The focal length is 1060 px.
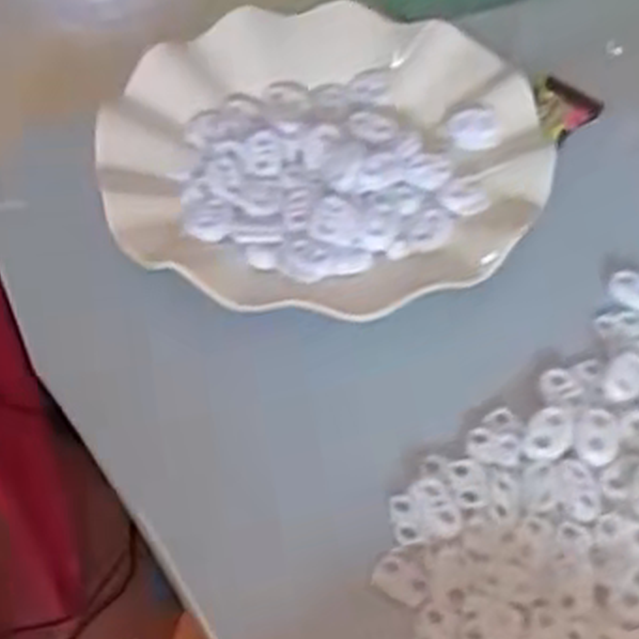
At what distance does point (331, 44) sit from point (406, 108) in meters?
0.050

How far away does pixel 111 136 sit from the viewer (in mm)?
443

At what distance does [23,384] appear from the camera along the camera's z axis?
97.6cm

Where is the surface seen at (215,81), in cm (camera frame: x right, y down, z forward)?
(-4.7, -10.8, 47.8)

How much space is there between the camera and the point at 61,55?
2.414ft

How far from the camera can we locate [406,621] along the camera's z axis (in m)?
0.324

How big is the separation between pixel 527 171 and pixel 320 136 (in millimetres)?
86

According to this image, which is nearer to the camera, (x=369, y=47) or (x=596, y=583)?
(x=596, y=583)

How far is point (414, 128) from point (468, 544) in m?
0.196

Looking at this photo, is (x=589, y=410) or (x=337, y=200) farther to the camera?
(x=337, y=200)

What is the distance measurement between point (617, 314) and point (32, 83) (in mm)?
515

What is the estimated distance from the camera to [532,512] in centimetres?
34.5

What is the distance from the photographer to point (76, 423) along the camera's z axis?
1003mm

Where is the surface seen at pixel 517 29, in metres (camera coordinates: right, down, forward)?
(0.103, -0.150, 0.545)

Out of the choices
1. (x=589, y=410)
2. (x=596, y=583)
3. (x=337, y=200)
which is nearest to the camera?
(x=596, y=583)

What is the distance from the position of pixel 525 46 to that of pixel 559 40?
0.017 metres

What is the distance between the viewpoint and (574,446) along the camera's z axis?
14.19 inches

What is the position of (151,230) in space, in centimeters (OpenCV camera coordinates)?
(-6.5, -3.5, 40.9)

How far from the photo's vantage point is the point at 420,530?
0.344 meters

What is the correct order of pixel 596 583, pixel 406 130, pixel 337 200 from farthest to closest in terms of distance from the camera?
pixel 406 130 > pixel 337 200 > pixel 596 583

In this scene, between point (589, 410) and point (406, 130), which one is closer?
point (589, 410)

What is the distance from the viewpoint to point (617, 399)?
37.7cm

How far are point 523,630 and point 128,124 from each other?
0.263 meters
